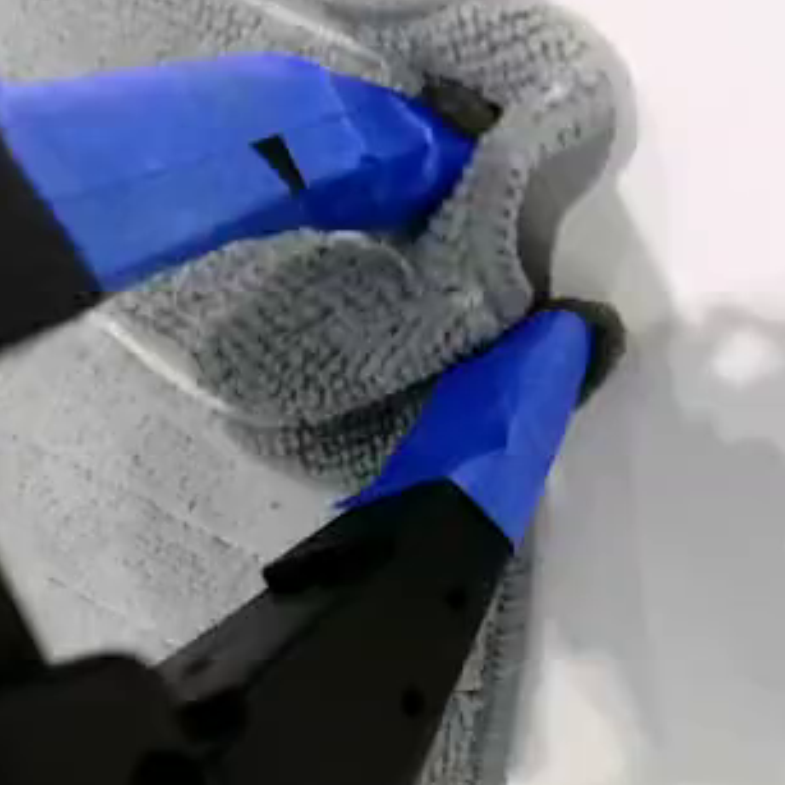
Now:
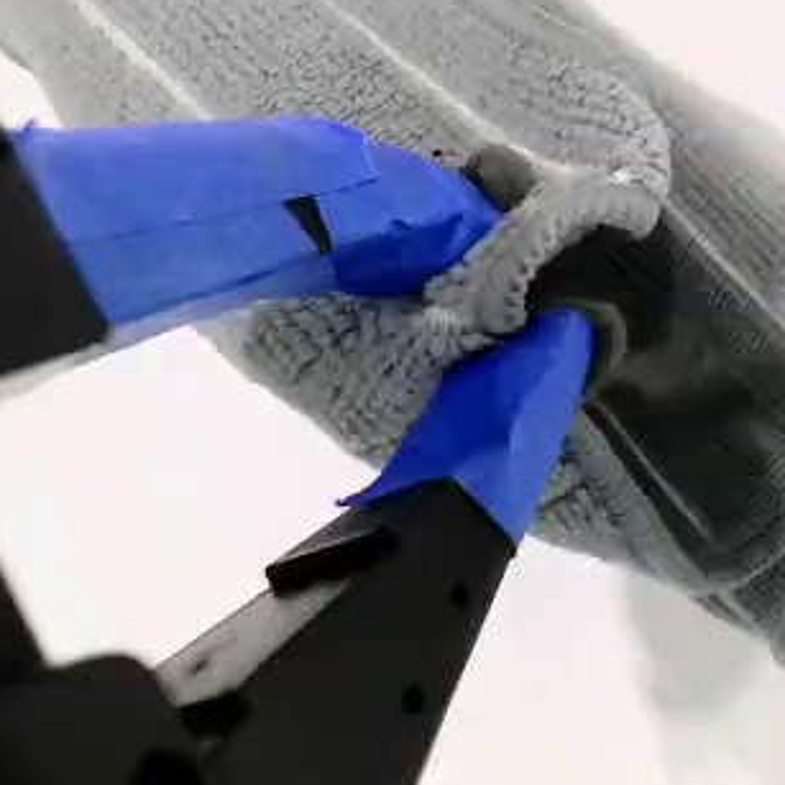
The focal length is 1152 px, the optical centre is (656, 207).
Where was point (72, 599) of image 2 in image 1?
out of view
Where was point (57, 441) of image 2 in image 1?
out of view
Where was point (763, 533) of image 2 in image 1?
out of view
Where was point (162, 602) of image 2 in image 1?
out of view
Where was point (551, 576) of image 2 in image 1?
out of view
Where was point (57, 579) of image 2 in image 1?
out of view
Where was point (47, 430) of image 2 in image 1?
out of view
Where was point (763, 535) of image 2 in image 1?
out of view
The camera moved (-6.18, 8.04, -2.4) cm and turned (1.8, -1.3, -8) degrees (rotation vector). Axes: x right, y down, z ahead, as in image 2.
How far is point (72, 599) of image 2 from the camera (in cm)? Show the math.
Match in image 1: out of view, so can't triangulate
Depth ≈ 30.2 cm
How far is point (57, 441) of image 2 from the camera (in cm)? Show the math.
Match in image 1: out of view, so can't triangulate
Depth ≈ 29.1 cm
